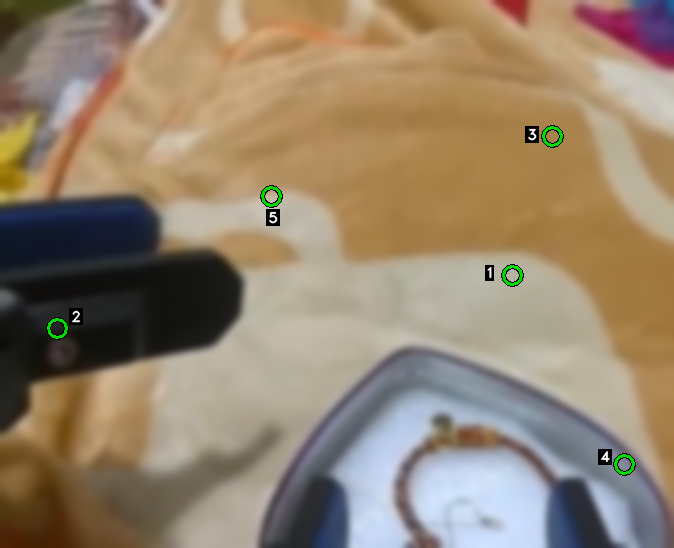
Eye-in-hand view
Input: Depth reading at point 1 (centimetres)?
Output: 22.5 centimeters
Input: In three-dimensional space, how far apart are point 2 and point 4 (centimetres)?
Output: 13.3 centimeters
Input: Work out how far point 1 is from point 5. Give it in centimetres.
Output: 11.0 centimeters
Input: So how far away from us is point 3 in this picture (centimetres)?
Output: 26.1 centimeters
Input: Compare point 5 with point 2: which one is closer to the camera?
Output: point 2
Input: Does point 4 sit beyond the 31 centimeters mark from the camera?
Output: no
